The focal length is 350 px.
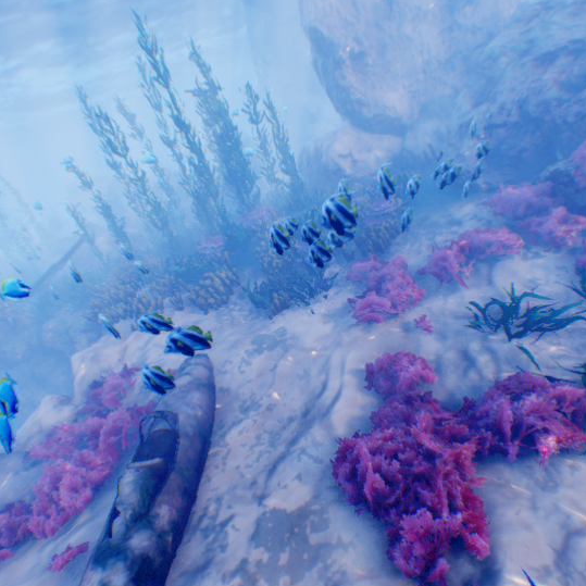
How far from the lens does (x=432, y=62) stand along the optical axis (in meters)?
15.4

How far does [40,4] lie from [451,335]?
24.1 metres

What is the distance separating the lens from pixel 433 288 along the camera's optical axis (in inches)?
336

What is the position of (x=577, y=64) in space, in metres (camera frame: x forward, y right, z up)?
(10.17, 8.13, 6.48)

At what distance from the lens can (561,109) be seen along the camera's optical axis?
32.1ft

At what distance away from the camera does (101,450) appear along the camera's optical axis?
22.4 feet

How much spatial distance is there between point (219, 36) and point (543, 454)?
4216 cm

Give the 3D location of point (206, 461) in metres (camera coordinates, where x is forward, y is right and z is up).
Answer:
(6.09, -1.55, -3.02)

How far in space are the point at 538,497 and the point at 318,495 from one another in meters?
2.68

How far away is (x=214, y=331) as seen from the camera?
10564 mm

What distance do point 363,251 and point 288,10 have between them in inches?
897

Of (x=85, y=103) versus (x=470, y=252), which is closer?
(x=470, y=252)

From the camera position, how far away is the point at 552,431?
4.51 metres

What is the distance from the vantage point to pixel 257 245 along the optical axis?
44.5 feet

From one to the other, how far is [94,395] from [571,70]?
1601cm

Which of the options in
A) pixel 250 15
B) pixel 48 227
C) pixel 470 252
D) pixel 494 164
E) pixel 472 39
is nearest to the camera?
pixel 470 252

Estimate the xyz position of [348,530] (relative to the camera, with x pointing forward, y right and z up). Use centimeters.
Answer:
(407, 67, -286)

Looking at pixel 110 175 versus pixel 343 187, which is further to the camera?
pixel 110 175

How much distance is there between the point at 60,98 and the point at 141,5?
2066 cm

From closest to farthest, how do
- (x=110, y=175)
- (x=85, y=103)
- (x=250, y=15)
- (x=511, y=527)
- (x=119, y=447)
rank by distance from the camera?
(x=511, y=527)
(x=119, y=447)
(x=85, y=103)
(x=250, y=15)
(x=110, y=175)

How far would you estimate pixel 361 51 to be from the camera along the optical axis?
1503 centimetres

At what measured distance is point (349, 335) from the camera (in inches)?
325

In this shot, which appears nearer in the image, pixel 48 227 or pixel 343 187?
pixel 343 187
